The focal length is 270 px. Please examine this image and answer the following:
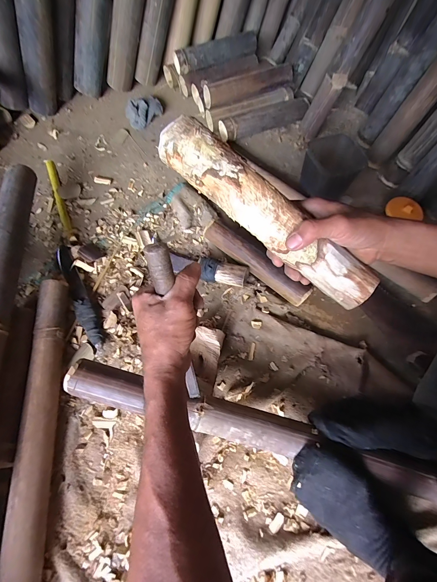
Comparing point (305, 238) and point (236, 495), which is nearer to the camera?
point (305, 238)

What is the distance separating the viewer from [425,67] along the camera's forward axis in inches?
23.87

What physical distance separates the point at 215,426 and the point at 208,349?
0.139 m

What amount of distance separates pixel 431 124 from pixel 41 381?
0.955m

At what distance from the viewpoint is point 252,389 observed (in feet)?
1.681

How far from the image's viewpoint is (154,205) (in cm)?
67.5

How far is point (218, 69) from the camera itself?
2.770ft

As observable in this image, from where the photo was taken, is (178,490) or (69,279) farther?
(69,279)

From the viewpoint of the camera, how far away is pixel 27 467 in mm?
410

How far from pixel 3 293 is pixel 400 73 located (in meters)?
1.023

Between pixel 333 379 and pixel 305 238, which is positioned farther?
pixel 333 379

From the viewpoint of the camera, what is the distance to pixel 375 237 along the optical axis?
0.303 meters

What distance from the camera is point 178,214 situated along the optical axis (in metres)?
0.665

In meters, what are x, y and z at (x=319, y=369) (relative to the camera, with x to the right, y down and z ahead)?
(0.200, 0.157, 0.531)

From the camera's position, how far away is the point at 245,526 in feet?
1.401

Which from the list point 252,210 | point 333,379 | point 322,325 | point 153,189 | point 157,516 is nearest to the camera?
point 157,516

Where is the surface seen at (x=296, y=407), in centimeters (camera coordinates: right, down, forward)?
(14.9, 22.2, 50.8)

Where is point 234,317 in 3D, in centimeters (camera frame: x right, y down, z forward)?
(3.4, 5.6, 57.2)

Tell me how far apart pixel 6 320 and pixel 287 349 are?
52.0cm

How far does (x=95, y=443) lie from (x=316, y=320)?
489mm

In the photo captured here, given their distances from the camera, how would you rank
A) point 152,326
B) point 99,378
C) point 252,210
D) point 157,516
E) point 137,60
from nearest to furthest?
1. point 157,516
2. point 152,326
3. point 252,210
4. point 99,378
5. point 137,60

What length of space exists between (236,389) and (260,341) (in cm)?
10.7

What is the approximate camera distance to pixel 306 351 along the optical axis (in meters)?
0.543
